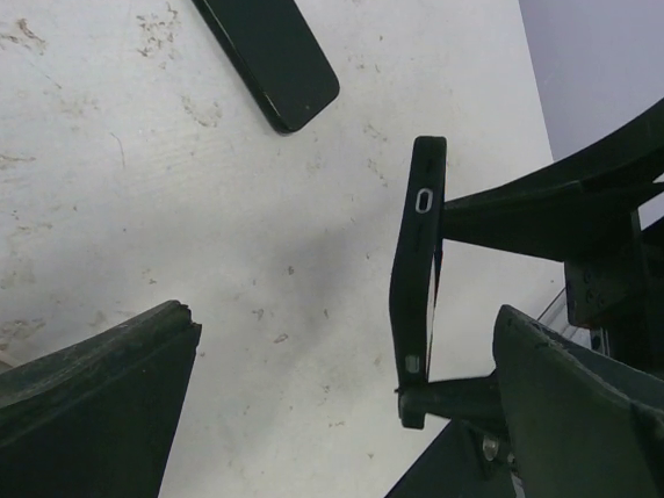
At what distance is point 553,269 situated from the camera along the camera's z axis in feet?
2.084

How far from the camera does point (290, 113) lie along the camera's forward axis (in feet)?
1.084

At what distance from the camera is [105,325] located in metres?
0.250

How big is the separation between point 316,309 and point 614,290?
19.3cm

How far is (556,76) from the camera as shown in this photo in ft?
2.175

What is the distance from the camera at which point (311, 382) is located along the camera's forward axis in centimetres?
33.8

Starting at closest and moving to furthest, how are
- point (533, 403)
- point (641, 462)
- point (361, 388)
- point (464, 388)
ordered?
point (641, 462), point (533, 403), point (464, 388), point (361, 388)

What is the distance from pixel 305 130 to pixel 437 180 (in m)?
0.200

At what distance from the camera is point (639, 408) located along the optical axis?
7.1cm

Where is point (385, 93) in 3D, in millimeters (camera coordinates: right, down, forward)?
(46, -130, 419)

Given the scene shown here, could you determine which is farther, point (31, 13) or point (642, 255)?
point (31, 13)

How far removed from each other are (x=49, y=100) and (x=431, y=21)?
359 millimetres

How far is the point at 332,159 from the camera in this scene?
0.369m

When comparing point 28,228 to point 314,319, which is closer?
point 28,228

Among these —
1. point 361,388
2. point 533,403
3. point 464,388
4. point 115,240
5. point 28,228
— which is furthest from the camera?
point 361,388

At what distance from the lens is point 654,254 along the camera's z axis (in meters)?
0.195

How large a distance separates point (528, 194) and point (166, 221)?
0.608 feet

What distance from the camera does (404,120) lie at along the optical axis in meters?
0.434

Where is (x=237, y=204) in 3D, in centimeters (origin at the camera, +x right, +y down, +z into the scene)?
(-5.7, -2.7, 30.9)

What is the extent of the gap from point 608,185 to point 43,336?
25.1 centimetres

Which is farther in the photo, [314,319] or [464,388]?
[314,319]

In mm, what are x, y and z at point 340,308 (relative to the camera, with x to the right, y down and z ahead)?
(7, 43, 362)

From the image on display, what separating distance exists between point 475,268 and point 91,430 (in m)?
0.448
